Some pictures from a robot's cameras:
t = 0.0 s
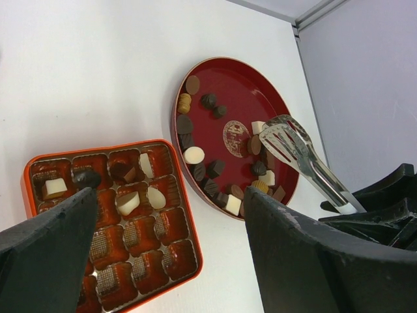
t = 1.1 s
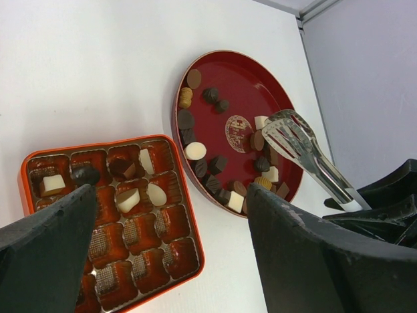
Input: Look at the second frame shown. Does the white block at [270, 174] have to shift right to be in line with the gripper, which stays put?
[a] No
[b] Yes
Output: [a]
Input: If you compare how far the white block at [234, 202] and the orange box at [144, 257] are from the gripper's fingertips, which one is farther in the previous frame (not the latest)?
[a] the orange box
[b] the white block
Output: [b]
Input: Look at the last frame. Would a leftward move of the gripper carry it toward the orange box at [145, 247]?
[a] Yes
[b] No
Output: [a]
